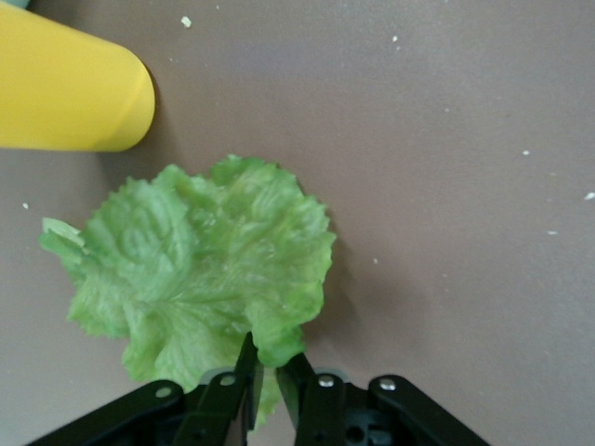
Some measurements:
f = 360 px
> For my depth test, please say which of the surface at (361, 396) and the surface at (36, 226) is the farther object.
Probably the surface at (36, 226).
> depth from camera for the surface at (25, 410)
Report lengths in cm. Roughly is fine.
24 cm.
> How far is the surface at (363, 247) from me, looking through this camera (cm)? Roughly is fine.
The camera is 14 cm from the surface at (363, 247).
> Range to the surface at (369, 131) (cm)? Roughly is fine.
13 cm from the camera.
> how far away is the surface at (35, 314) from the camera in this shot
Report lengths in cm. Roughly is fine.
The camera is 22 cm from the surface at (35, 314).
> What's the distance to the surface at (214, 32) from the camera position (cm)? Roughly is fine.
Approximately 15 cm.
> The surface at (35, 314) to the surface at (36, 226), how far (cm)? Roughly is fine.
Somewhere around 6 cm.
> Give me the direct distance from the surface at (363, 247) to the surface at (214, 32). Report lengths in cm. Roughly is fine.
I get 11 cm.
